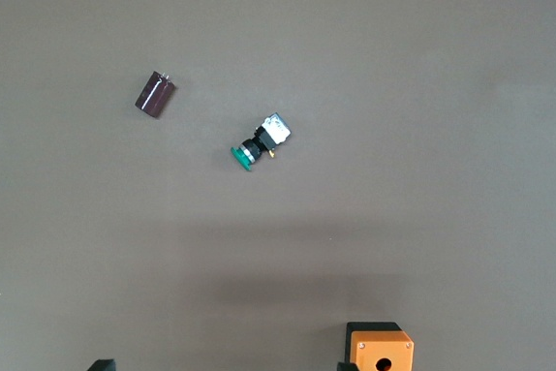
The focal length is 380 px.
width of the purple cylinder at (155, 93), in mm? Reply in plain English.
The true width of the purple cylinder at (155, 93) is 33 mm.
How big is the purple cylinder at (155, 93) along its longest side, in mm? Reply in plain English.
Physically, the purple cylinder at (155, 93) is about 54 mm in length.
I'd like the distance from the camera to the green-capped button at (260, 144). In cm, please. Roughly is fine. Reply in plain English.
Measured from the camera, the green-capped button at (260, 144) is 49 cm away.
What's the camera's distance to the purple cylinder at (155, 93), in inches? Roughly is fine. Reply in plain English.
In this image, the depth of the purple cylinder at (155, 93) is roughly 19 in.
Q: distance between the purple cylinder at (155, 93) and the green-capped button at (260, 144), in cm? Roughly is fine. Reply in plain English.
The purple cylinder at (155, 93) and the green-capped button at (260, 144) are 15 cm apart.
